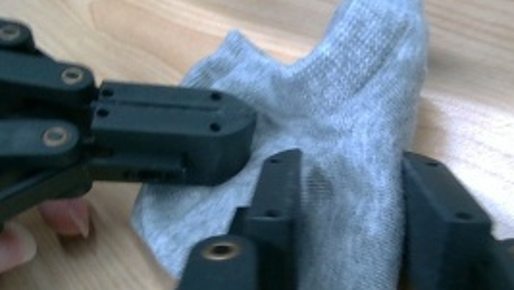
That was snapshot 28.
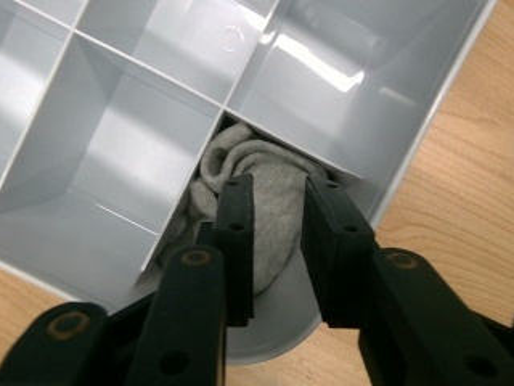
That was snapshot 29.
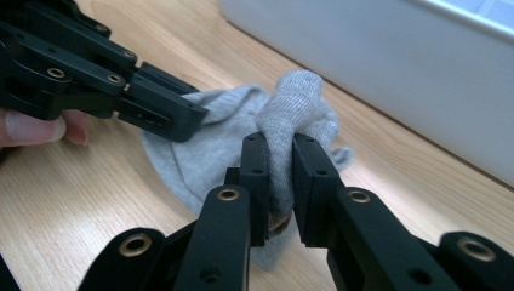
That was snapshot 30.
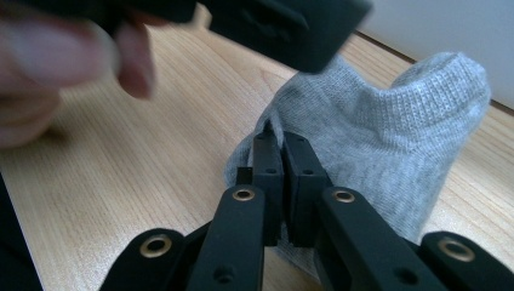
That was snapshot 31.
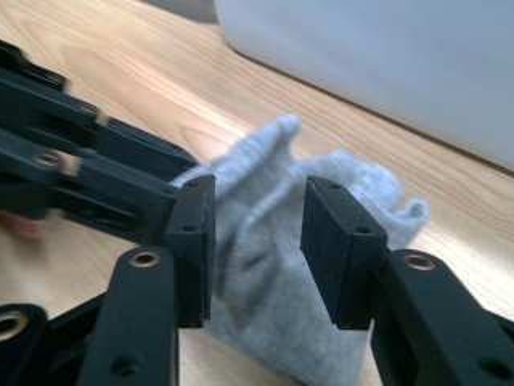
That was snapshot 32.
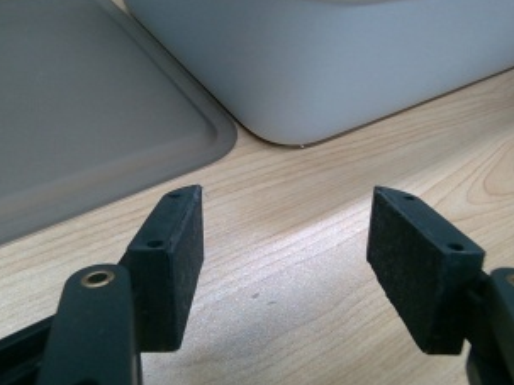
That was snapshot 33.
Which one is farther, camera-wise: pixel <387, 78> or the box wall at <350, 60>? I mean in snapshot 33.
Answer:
pixel <387, 78>
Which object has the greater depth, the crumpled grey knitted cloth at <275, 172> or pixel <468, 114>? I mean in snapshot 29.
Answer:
pixel <468, 114>
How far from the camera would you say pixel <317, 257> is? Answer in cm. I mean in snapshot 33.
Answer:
around 14.9 centimeters
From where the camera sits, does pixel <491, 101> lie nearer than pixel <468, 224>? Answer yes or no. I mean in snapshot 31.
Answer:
no
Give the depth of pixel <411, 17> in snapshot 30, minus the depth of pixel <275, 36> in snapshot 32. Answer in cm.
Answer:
-6.5 centimeters
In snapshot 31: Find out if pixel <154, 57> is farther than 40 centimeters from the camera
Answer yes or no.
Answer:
no
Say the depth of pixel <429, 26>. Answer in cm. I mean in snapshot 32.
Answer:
around 13.5 centimeters
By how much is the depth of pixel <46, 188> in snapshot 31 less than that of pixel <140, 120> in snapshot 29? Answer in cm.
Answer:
5.9 centimeters
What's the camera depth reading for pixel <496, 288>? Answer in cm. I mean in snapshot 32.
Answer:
around 13.9 centimeters
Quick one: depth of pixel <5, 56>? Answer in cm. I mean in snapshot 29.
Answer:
around 17.5 centimeters
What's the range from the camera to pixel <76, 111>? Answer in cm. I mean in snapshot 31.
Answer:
around 14.5 centimeters
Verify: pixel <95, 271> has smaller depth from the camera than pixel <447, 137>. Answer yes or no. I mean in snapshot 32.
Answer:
yes
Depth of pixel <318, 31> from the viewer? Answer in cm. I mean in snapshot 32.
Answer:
around 16.8 centimeters
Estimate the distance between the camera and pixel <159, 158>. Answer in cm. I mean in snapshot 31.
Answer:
around 12.8 centimeters
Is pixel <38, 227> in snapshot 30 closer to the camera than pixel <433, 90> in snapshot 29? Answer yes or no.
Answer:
no
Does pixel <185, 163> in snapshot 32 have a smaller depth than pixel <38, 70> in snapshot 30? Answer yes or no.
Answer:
no
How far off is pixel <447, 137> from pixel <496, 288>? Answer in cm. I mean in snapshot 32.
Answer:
around 6.9 centimeters
